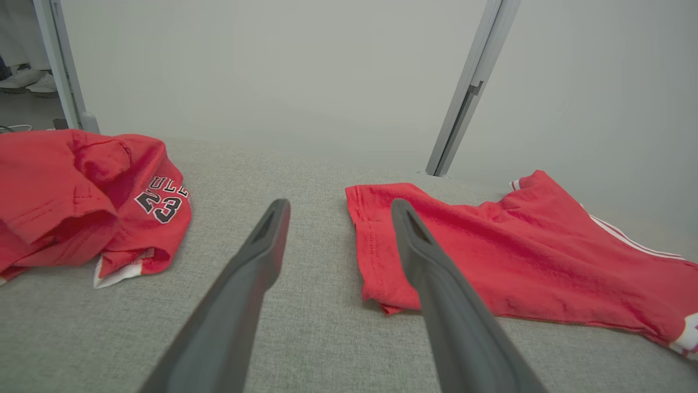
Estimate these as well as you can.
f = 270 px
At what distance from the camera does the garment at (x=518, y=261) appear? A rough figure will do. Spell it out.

two hundred fifty-eight millimetres

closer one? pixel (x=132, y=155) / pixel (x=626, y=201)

pixel (x=132, y=155)

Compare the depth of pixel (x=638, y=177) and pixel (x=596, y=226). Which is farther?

pixel (x=638, y=177)

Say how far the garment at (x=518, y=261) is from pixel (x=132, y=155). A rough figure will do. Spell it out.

three hundred seventy millimetres

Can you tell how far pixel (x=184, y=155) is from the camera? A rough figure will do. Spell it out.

three hundred seventy-eight millimetres

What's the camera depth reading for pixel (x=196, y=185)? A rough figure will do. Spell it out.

three hundred eight millimetres

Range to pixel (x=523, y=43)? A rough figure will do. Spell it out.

five hundred ninety-seven millimetres

